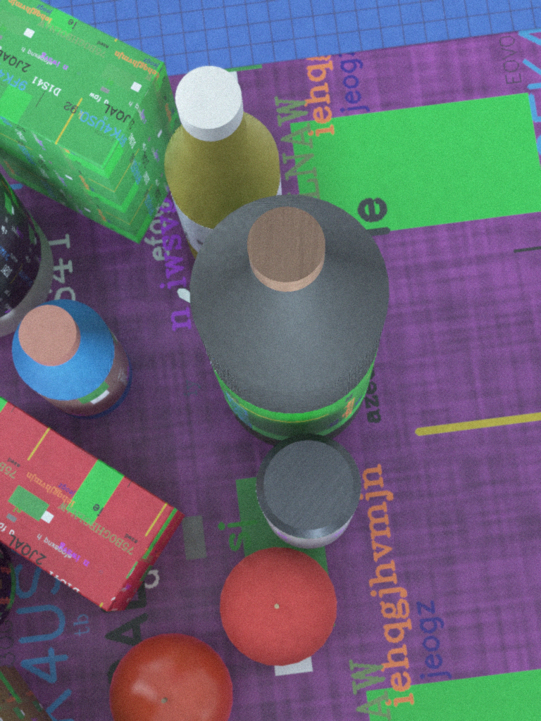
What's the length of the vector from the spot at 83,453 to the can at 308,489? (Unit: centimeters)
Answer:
14.1 cm
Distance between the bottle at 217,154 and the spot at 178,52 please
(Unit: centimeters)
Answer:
102.9 cm
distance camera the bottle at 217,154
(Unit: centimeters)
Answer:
65.1 cm
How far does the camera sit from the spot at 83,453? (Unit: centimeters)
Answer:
75.2 cm
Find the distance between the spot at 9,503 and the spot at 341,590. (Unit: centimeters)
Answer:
20.2 cm
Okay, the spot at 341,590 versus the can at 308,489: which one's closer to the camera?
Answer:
the can at 308,489
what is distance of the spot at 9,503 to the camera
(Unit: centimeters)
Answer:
74.8 cm
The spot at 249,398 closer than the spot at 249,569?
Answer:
yes
